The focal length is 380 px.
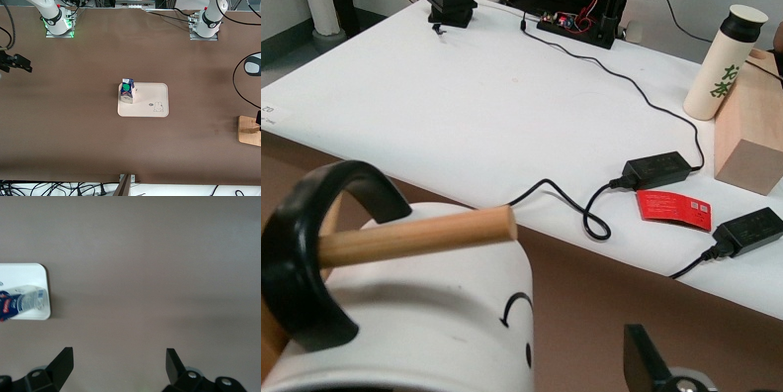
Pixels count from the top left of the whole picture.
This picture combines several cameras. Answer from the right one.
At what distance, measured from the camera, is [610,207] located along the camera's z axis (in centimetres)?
57.0

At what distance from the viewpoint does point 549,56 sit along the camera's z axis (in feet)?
2.830

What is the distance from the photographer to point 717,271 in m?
0.516

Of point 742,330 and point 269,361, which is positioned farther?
point 742,330

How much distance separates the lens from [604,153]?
0.653m

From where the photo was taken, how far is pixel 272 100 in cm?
64.2

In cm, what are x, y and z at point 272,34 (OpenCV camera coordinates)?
(-117.6, -76.3, 182.6)

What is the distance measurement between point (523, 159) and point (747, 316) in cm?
38.0

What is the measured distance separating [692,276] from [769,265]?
130 millimetres

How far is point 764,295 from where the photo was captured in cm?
49.8

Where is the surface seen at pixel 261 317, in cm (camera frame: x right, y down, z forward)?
(-8.0, 3.7, 12.0)

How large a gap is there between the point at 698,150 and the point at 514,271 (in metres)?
0.638

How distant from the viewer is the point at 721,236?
540 mm

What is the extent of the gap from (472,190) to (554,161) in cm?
15.0

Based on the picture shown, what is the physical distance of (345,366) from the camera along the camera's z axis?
0.103m

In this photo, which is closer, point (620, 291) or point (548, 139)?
point (620, 291)
